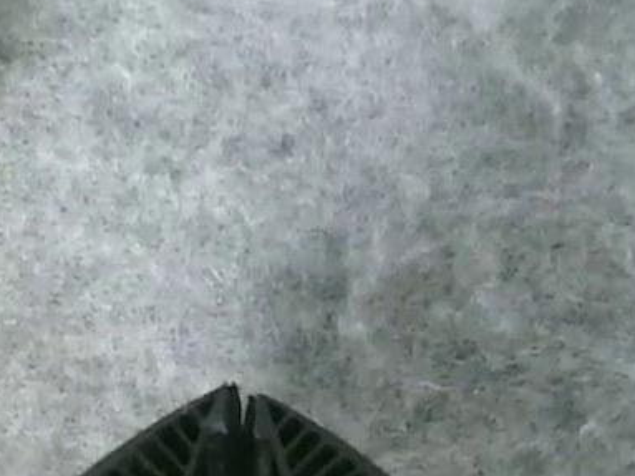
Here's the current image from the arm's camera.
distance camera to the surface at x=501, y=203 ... 15.1 cm
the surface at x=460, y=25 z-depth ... 15.3 cm
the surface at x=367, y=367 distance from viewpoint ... 14.7 cm
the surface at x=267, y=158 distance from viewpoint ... 15.1 cm
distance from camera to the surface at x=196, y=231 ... 14.9 cm
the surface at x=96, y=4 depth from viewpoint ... 15.3 cm
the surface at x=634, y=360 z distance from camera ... 14.8 cm
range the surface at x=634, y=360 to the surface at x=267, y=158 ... 8.1 cm
